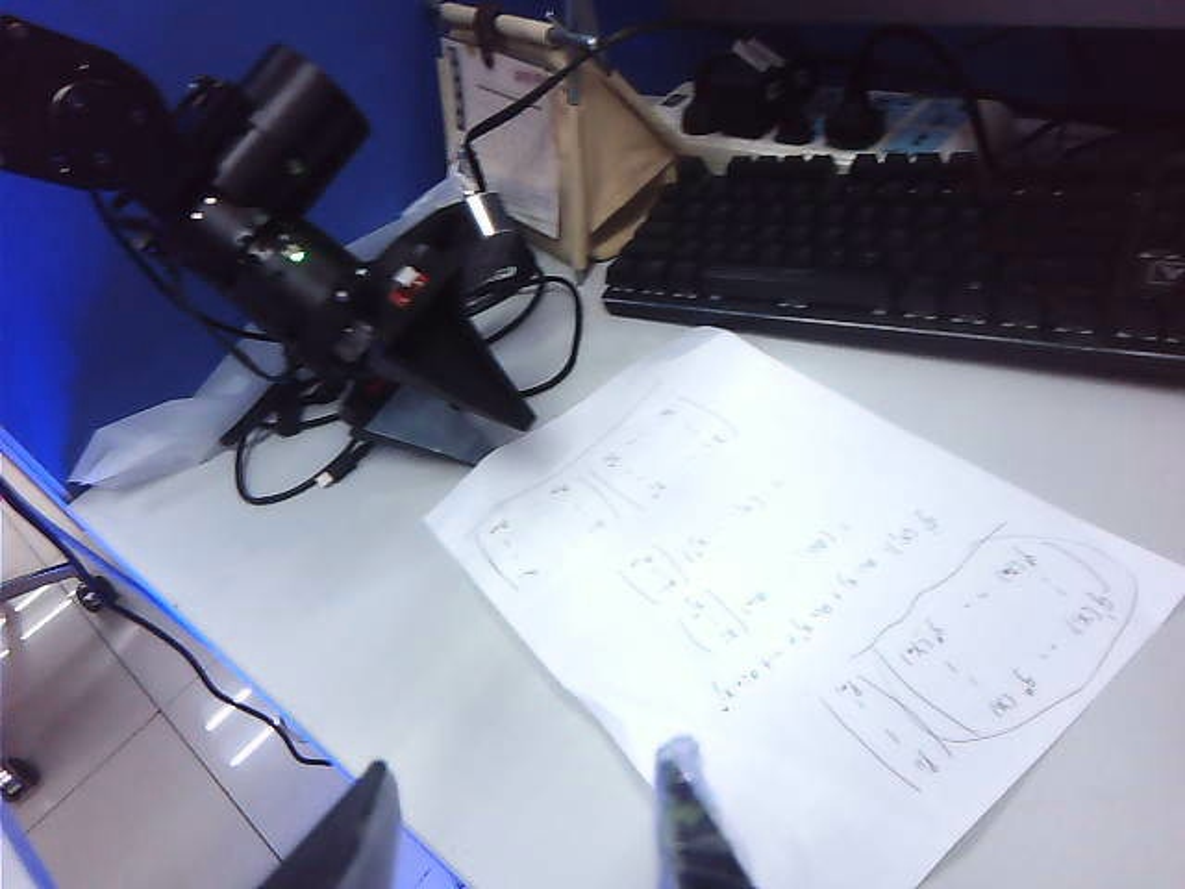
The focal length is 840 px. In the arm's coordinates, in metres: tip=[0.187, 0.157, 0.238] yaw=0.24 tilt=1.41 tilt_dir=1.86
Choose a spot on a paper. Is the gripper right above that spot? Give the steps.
Paper: at (747, 565)
Going straight down, the gripper lands: below the image
Error right in the image ≈ 0.013 m
Error up in the image ≈ 0.209 m
Image right, in the arm's axes = (cos(yaw), sin(yaw)) = (cos(0.24), sin(0.24)) = (0.971, 0.238)
Image up, in the arm's axes = (-sin(yaw), cos(yaw)) = (-0.238, 0.971)
Move = error right × image right + error up × image up = 0.013 × (0.971, 0.238) + 0.209 × (-0.238, 0.971) = (-0.037, 0.206) m
Target = tip + move = (0.187, 0.157) + (-0.037, 0.206) = (0.150, 0.363) m
Length of the move = √((-0.037)² + 0.206²) = 0.209 m
Lined up (within 0.02 m)? 0.209 ≥ 0.02, so no
